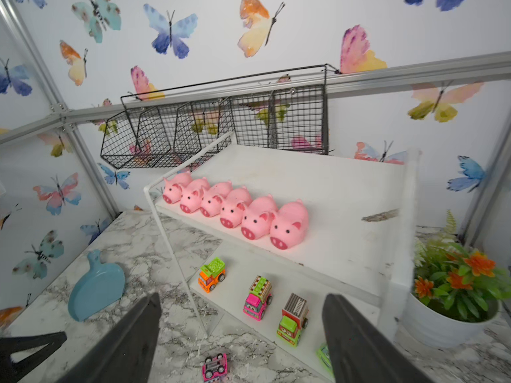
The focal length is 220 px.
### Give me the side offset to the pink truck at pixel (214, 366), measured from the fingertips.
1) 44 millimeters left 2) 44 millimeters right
1

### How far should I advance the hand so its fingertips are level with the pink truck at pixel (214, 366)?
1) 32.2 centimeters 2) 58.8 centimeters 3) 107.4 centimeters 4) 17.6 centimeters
4

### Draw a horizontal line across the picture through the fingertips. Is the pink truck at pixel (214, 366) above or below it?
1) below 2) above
1

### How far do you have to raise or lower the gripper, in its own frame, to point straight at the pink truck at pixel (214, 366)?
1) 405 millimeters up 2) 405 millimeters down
2

